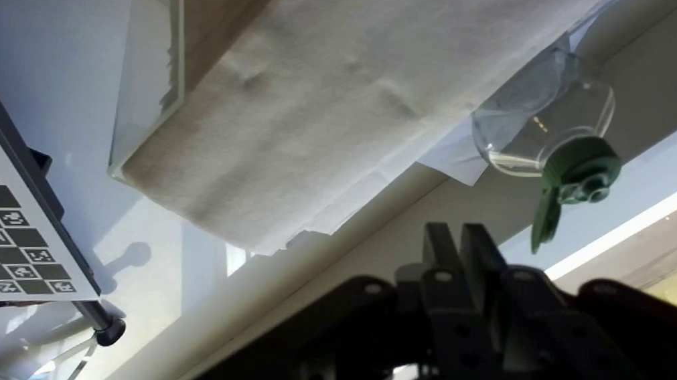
What's the depth of the spot at pixel (15, 195) in this frame, in centimeters? 29.8 cm
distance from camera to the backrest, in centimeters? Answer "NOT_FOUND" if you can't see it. NOT_FOUND
Say how far the spot at pixel (340, 27) is from the spot at pixel (27, 56). Give it in centimeters. 26.9 cm
What's the range from the camera to the bottle, in centimeters? Answer "NOT_FOUND" if you can't see it. 21.8 cm
Give the pixel coordinates of the green flip cap. Answer "NOT_FOUND" if you can't see it. (581, 161)
